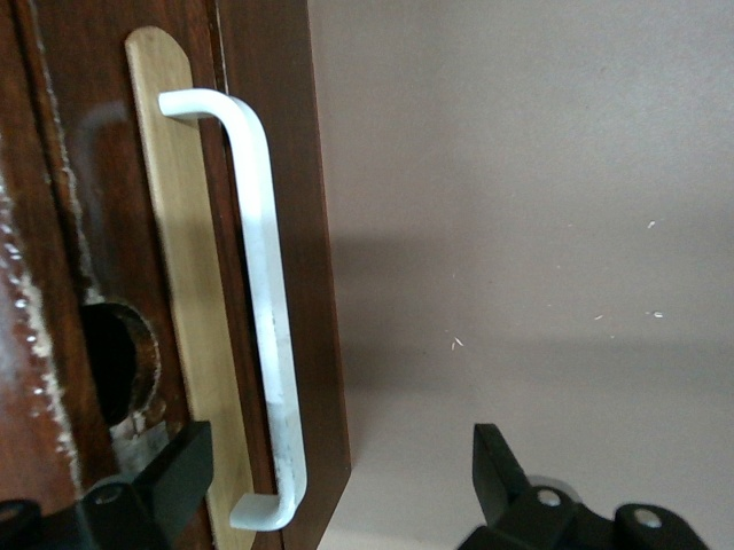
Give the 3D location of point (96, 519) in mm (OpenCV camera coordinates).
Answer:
(-60, 52, 96)

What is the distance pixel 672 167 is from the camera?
0.24m

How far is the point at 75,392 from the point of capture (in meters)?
0.12

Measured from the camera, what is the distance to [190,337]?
6.23 inches

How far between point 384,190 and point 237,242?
126 mm

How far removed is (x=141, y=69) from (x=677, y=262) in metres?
0.28

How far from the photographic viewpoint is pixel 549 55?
0.25 metres

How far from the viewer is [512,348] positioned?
0.956ft

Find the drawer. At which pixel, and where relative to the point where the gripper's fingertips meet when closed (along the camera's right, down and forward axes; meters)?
(189, 287), offset (-0.054, -0.060, -0.006)

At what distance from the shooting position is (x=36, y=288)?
4.18 inches

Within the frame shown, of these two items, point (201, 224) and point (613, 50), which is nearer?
point (201, 224)

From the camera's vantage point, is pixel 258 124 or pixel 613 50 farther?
pixel 613 50

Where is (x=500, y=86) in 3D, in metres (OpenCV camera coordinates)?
(0.076, -0.113, 0.257)

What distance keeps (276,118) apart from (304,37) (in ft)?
0.25

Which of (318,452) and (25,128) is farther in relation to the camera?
(318,452)

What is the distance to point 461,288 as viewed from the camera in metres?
0.29

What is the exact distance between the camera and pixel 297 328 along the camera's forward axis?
25.1 cm

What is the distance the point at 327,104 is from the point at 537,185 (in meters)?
0.14
